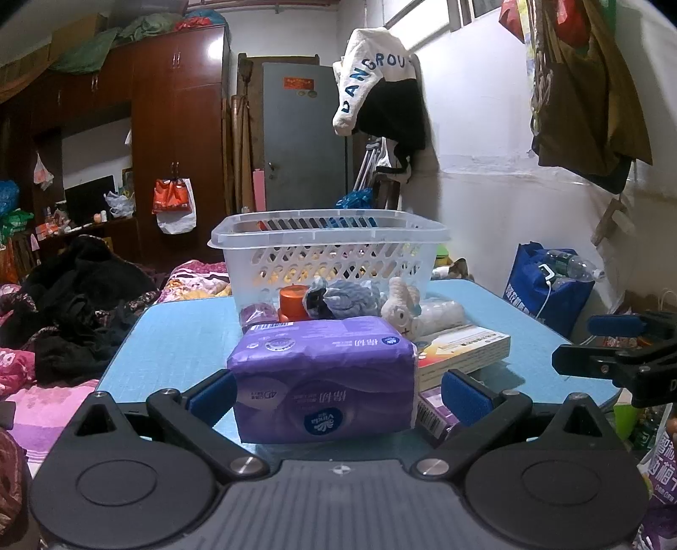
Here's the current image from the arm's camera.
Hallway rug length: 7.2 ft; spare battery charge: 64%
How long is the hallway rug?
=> 7.2 ft
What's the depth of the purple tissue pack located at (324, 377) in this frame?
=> approx. 19.2 cm
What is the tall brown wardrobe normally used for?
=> Storing clothes
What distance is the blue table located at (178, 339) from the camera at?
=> approx. 36.7 cm
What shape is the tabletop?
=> The tabletop is rectangular.
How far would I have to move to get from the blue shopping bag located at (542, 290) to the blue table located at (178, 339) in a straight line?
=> approx. 78.4 cm
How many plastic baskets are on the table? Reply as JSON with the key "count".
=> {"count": 1}
